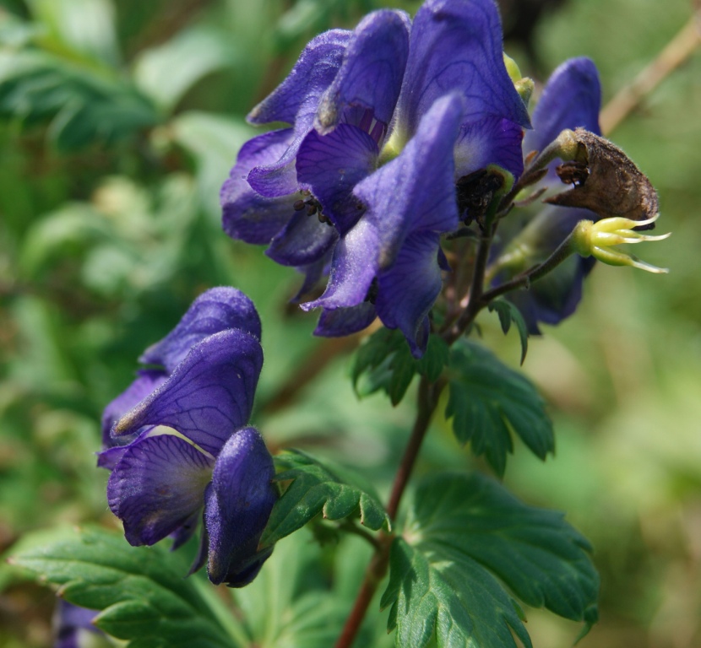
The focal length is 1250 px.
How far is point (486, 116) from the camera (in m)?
0.16
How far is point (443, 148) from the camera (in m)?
0.15
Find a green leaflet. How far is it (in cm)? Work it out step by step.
Pixel: (494, 407)
Opposite edges: (452, 349), (543, 459)
Size in the image = √((543 - 452)² + (459 - 349)²) = 143 px
Real size ≈ 2.2 cm
Depth = focal length · real size / size in the image = 1250 · 2.2 / 143 = 19.2 cm
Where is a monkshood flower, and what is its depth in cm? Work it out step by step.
Pixel: (194, 440)
Opposite edges: (194, 569), (204, 293)
Size in the image = √((204 - 194)² + (569 - 293)²) = 276 px
Real size ≈ 3.7 cm
Depth = focal length · real size / size in the image = 1250 · 3.7 / 276 = 16.8 cm
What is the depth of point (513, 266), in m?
0.19
